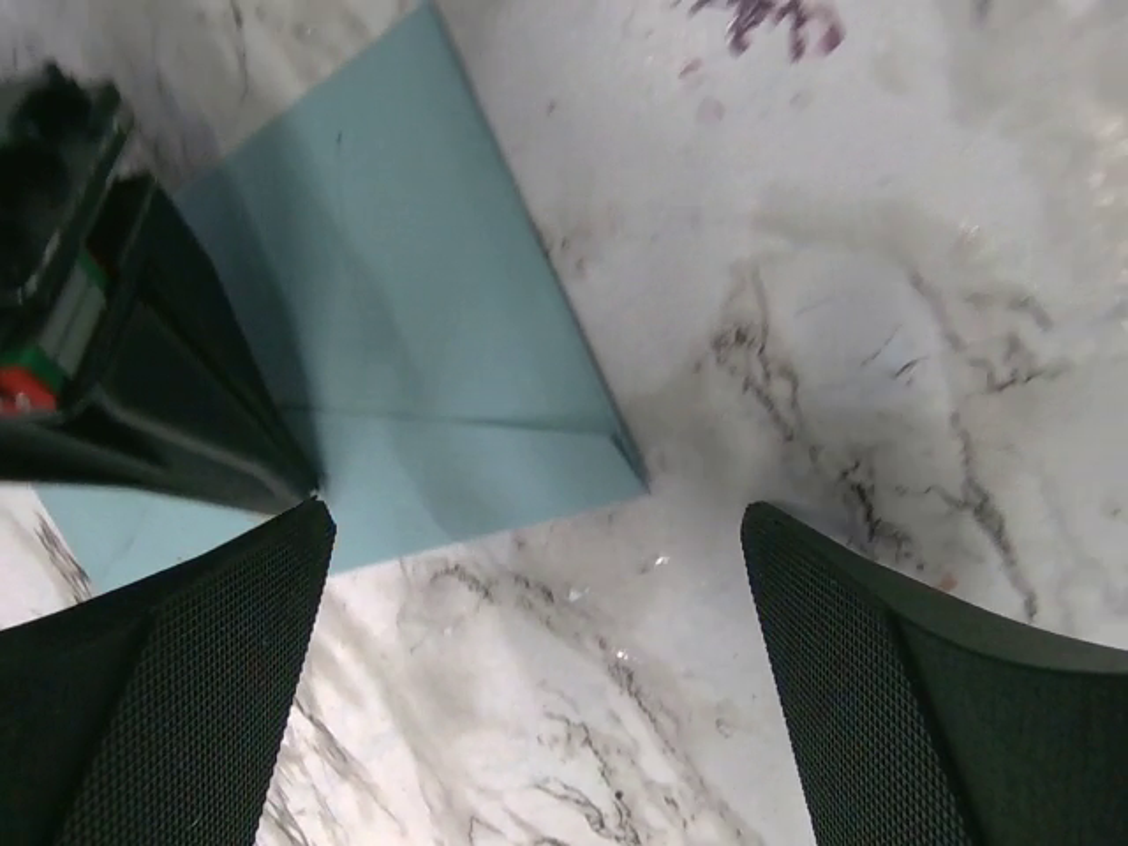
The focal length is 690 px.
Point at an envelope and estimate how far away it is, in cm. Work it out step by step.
Position in the image: (365, 233)
Endpoints: (299, 103), (494, 531)
Apparent span = √((494 − 299)² + (531 − 103)²) = 470 px
True span ≈ 11.0 cm
Distance from the camera = focal length × true span / apparent span = 690 × 11.0 / 470 = 16.1 cm
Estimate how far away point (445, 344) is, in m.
0.161
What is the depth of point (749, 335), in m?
0.137
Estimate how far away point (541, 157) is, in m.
0.138
